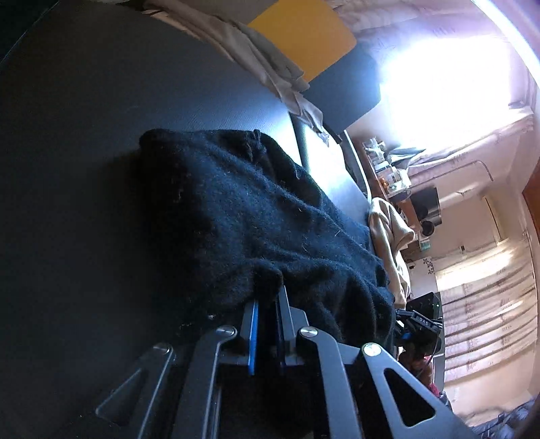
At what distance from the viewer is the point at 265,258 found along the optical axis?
0.133 meters

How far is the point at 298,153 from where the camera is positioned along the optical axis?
30.2 centimetres

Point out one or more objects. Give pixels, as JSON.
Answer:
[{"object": "dark table", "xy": [84, 142]}]

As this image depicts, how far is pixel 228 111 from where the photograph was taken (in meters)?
0.200

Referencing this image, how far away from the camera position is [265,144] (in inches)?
7.52

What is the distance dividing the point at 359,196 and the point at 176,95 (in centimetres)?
55.5

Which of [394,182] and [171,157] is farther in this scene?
[394,182]

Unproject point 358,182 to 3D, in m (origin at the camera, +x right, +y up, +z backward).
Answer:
(0.436, 0.242, -0.887)

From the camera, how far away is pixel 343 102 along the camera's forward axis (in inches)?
32.66

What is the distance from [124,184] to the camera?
0.097m

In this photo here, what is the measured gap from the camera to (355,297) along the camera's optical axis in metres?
0.155

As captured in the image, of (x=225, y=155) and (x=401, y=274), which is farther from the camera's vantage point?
(x=401, y=274)

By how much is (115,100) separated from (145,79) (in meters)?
0.048

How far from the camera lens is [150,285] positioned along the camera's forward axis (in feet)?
0.310

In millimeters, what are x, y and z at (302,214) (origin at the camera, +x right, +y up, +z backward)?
(31, 16, -175)

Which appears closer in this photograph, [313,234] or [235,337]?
[235,337]

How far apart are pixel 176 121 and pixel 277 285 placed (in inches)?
5.81

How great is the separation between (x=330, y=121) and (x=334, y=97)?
139mm
